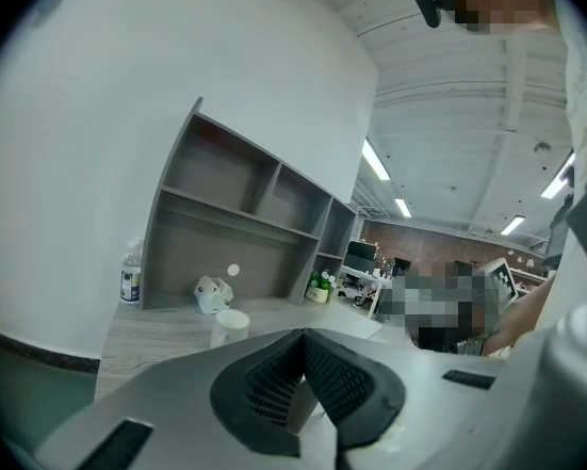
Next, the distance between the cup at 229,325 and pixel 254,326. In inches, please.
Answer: Roughly 7.7 inches
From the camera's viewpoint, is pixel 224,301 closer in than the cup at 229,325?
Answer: Nope
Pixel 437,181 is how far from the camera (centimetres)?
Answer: Roughly 255.1 centimetres
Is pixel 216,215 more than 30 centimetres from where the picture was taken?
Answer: Yep
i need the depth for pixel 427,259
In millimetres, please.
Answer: Roughly 3870 millimetres
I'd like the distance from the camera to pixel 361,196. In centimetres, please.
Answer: Roughly 405.6 centimetres
